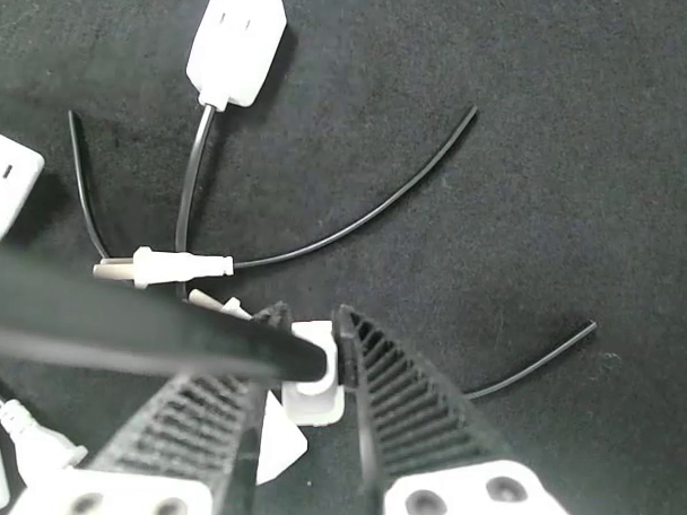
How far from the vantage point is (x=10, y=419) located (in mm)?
204

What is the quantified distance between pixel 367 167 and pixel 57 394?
0.531 ft

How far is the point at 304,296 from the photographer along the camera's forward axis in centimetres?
21.5

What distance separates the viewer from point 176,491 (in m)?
0.075

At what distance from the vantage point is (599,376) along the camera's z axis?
0.663 ft

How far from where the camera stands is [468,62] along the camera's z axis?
0.232m

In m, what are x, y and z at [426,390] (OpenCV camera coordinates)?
(0.016, 0.026, 0.099)

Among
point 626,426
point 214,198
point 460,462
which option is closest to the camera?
point 460,462

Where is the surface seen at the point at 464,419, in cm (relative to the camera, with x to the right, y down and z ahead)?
(2.1, 2.9, 9.1)

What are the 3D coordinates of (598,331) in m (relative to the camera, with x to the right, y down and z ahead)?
(0.101, 0.029, 0.206)

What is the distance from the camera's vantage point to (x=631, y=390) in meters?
0.200

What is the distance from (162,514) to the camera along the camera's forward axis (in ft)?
0.240

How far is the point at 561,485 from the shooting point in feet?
0.641

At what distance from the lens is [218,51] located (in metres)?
0.217

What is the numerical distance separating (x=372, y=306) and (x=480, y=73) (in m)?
0.115

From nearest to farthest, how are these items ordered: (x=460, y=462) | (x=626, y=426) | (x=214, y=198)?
(x=460, y=462) < (x=626, y=426) < (x=214, y=198)

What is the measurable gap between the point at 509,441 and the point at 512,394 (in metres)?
0.017

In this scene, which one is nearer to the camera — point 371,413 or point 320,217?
point 371,413

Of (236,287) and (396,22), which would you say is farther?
(396,22)

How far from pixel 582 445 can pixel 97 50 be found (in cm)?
27.3

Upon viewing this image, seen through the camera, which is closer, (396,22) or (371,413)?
(371,413)
